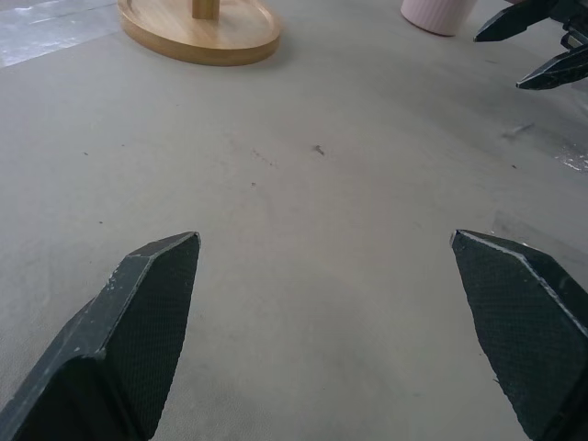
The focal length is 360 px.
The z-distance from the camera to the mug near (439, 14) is 36.8 centimetres.
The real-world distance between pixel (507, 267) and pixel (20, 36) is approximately 27.8 centimetres.
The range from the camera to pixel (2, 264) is 12.8 centimetres.
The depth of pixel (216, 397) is 11.5 centimetres.
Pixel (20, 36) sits 21.5 centimetres from the camera.
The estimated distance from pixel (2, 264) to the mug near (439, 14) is 41.5 centimetres.
